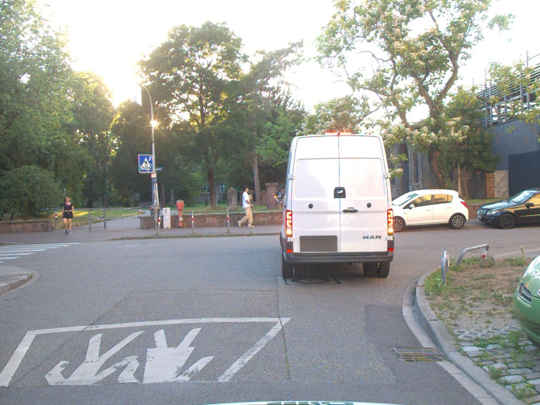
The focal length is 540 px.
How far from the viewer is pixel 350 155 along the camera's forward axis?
938 centimetres

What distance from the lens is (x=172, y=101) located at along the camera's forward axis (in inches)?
1837

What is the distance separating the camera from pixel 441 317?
6555 millimetres

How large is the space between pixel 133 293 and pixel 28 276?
3.62 m

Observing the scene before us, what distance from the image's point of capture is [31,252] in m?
18.6

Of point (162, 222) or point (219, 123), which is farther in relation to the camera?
point (219, 123)

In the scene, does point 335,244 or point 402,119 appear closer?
point 335,244

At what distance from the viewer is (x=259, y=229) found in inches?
938

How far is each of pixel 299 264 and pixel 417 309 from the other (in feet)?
10.0

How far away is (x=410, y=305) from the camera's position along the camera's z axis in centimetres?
790

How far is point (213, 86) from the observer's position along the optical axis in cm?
4120

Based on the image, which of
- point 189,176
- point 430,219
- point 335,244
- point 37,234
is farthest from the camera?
point 189,176

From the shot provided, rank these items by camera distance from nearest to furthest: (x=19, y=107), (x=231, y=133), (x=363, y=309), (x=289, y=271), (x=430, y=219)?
(x=363, y=309), (x=289, y=271), (x=430, y=219), (x=19, y=107), (x=231, y=133)

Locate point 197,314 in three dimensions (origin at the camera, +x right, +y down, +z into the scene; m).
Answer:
(-0.97, 1.42, 7.28)

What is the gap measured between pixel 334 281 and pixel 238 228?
15138 millimetres

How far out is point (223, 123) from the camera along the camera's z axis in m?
42.1

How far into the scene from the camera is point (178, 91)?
4194 centimetres

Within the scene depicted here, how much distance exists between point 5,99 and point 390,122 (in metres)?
18.1

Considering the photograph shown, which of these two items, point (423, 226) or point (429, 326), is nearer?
point (429, 326)

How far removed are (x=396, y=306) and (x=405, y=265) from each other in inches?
175

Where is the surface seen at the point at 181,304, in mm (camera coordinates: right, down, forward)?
(-1295, 1422, 7972)

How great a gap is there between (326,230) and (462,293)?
2481mm

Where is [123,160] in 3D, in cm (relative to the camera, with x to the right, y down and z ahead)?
(-1760, -481, 6563)
